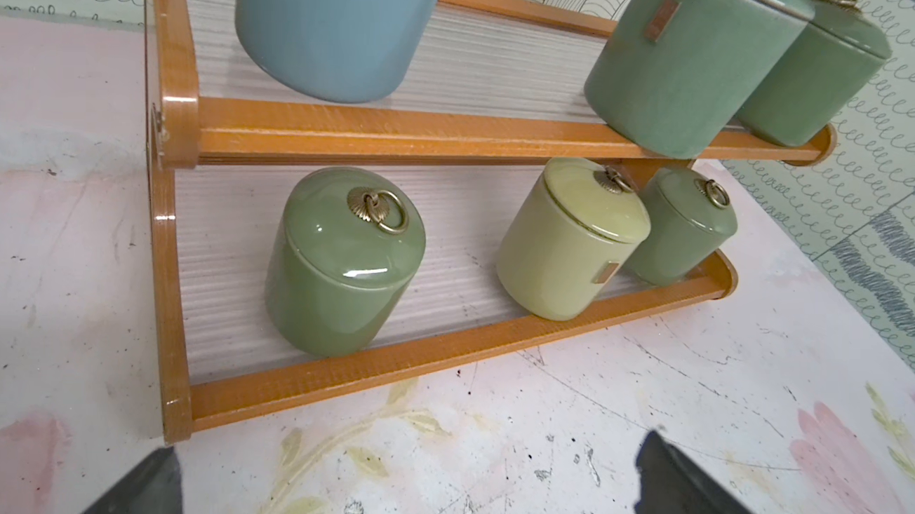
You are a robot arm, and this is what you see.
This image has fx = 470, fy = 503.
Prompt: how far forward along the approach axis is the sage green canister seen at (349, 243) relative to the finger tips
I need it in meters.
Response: 0.129

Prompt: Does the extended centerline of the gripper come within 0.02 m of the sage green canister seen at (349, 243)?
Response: no

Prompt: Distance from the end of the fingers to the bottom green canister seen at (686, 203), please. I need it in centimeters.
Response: 36.3

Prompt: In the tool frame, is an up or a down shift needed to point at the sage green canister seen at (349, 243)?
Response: down

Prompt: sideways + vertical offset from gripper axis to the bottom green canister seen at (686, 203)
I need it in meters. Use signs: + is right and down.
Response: 0.219, 0.080

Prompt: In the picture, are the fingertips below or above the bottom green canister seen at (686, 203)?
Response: below

